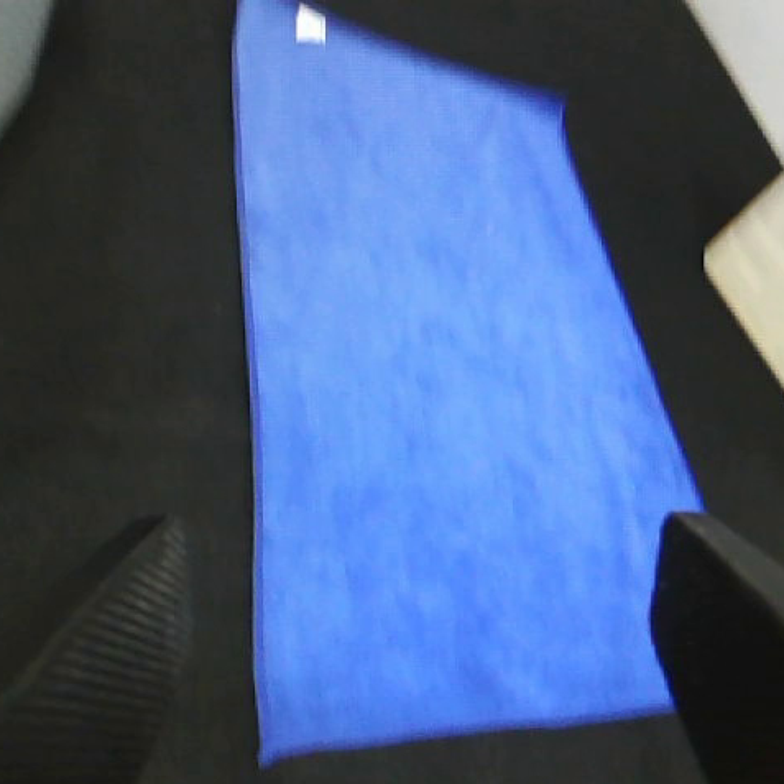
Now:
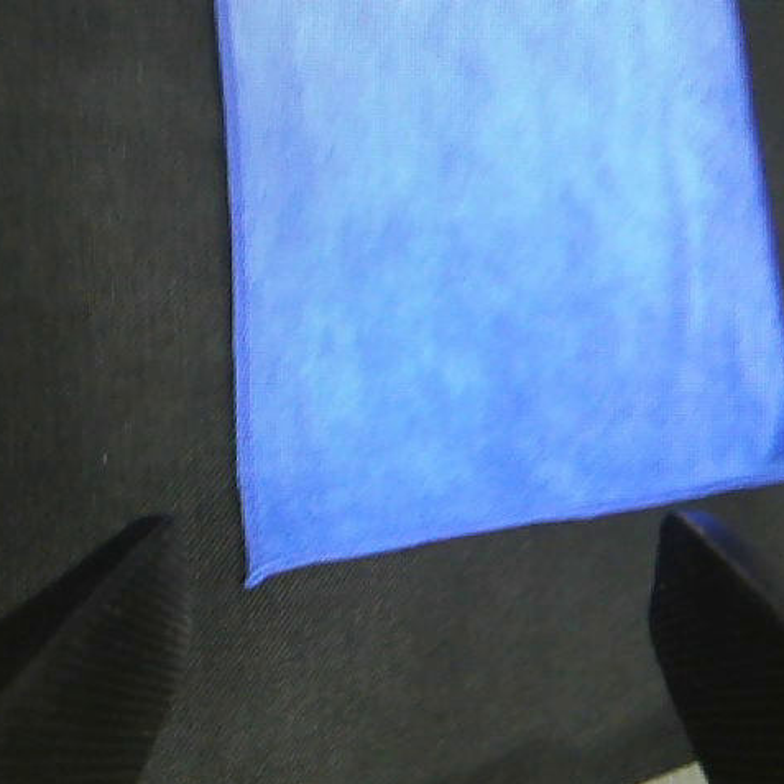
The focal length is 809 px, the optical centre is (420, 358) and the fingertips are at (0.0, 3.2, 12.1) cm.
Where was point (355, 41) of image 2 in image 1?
[342, 370]
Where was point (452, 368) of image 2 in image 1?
[426, 595]
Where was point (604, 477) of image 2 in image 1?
[569, 689]
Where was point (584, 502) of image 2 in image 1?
[552, 709]
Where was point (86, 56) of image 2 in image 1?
[161, 393]
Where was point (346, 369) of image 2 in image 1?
[338, 594]
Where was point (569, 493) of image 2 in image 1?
[537, 701]
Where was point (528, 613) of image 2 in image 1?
out of view
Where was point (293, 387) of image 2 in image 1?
[297, 606]
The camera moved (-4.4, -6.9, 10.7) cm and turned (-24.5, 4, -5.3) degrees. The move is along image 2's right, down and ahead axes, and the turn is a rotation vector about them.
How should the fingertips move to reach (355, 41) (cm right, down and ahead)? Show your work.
Same point in image 1: (342, 370)
Lens distortion: small
Corrected for the turn = (342, 370) rotated by (24.5, -4, 5.3) degrees = (290, -9)
Disparity in x = 290 - 355 = -65 px
Pixels from centre = 290 - 420 = -130 px
Depth = (focal length * move right - pixels from centre * move ahead) / disparity = (809 * (-4.4) - (-130) * 10.7) / (-65) = (-3559.6 - (-1391)) / (-65) = -2168.6 / (-65) = 33.4 cm
Right of the camera = (x - centre x) * depth / focal length = (355 - 420) * 33.4 / 809 = -2.7 cm
Down from the camera = (y - centre y) * depth / focal length = (41 - 358) * 33.4 / 809 = -13.1 cm
Offset = (right, down, depth) - fingertips = (-2.7, -13.1, 33.4) - (0.0, 3.2, 12.1) = (-2.7, -16.3, 21.3) cm
Between the fingers? no
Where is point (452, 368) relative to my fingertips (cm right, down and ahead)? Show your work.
Same point in image 1: (426, 595)
Lens distortion: small
Corrected for the turn = (426, 595) rotated by (24.5, -4, 5.3) degrees = (364, 239)
Disparity in y = 239 - 368 = -129 px
Pixels from centre = 239 - 358 = -119 px
Depth = (focal length * move down - pixels from centre * move ahead) / disparity = (809 * (-6.9) - (-119) * 10.7) / (-129) = (-5582.1 - (-1273.3)) / (-129) = -4308.8 / (-129) = 33.4 cm
Right of the camera = (x - centre x) * depth / focal length = (452 - 420) * 33.4 / 809 = 1.3 cm
Down from the camera = (y - centre y) * depth / focal length = (368 - 358) * 33.4 / 809 = 0.4 cm
Offset = (right, down, depth) - fingertips = (1.3, 0.4, 33.4) - (0.0, 3.2, 12.1) = (1.3, -2.8, 21.3) cm
Between the fingers? no
